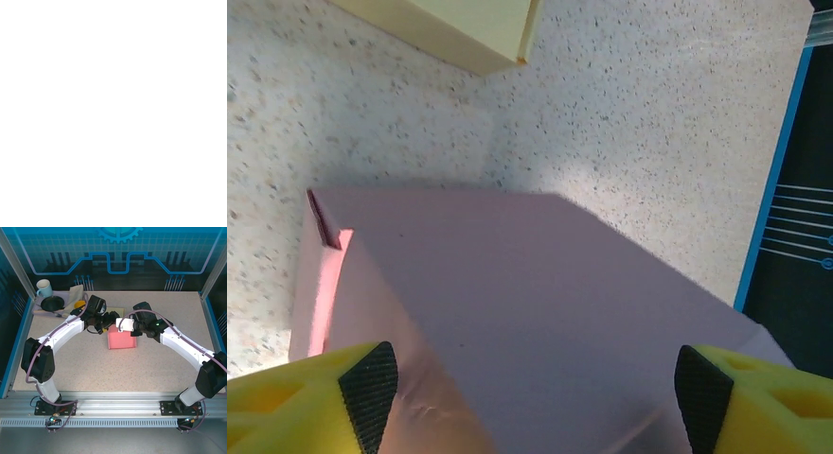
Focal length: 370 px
How far left/right must the TCP travel to sit in line with the cream block near 465,28?
left: 3.6cm
up/down in my cam frame to face the cream block near 465,28
up
Still short of the cream block near 465,28 after the jaws advance 30cm straight ahead? Reply YES or NO.
NO
